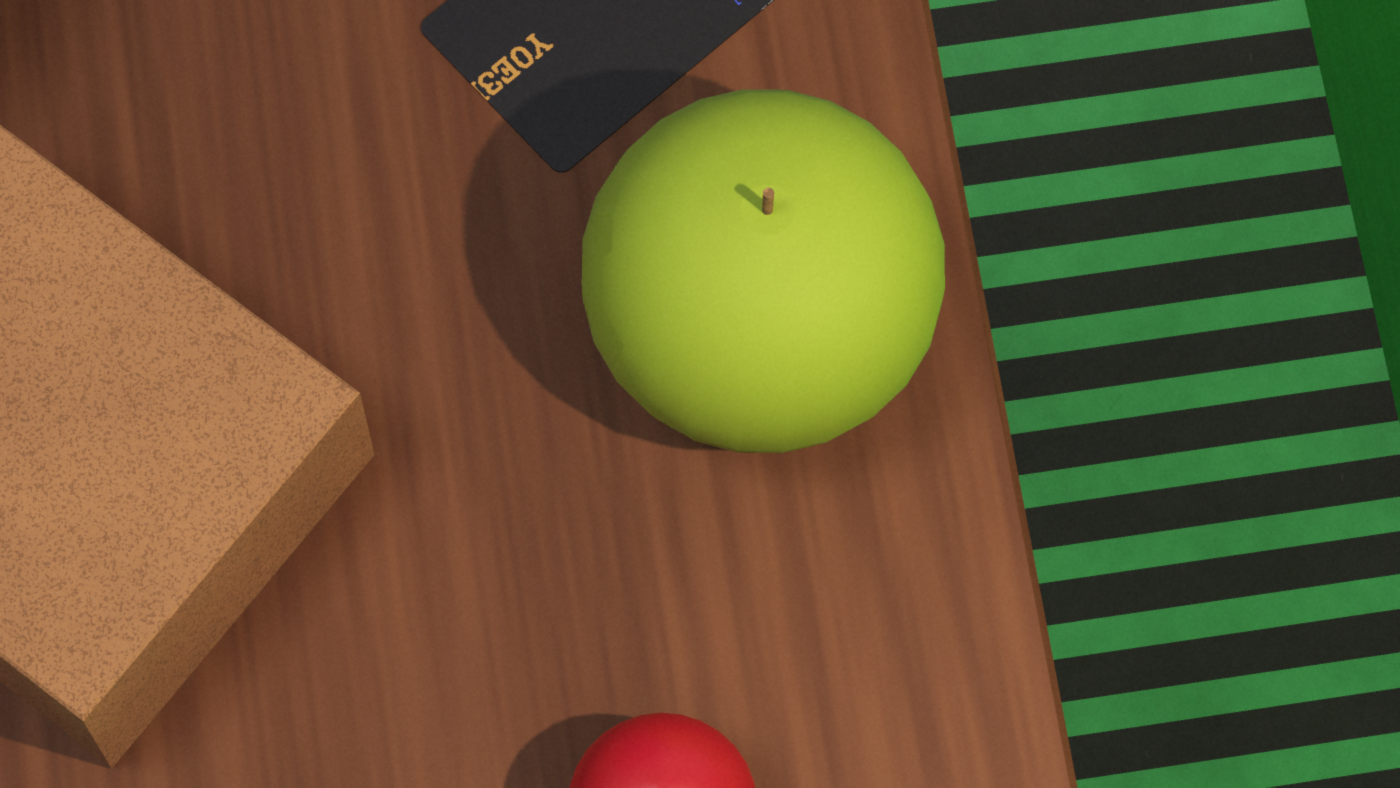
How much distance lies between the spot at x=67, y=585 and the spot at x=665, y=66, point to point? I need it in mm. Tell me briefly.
Measured point to point, the spot at x=67, y=585 and the spot at x=665, y=66 are 203mm apart.
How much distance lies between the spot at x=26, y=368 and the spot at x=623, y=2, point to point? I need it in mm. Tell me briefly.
Measured point to point, the spot at x=26, y=368 and the spot at x=623, y=2 are 181mm apart.
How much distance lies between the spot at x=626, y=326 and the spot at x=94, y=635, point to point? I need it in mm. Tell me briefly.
Measured point to point, the spot at x=626, y=326 and the spot at x=94, y=635 are 137mm apart.
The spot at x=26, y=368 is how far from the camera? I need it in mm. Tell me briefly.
The z-distance from the camera to the spot at x=26, y=368 is 855mm.
